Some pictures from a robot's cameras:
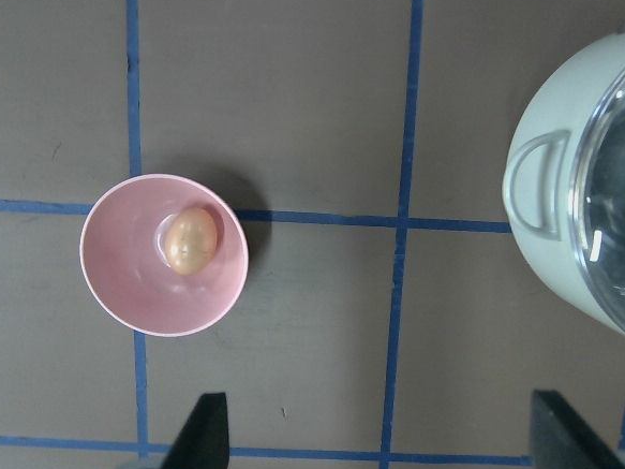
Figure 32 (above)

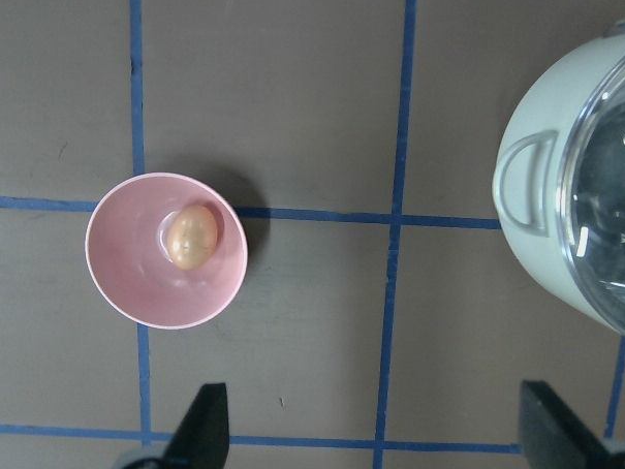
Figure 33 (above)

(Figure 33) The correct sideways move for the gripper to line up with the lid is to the right.
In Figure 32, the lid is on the right.
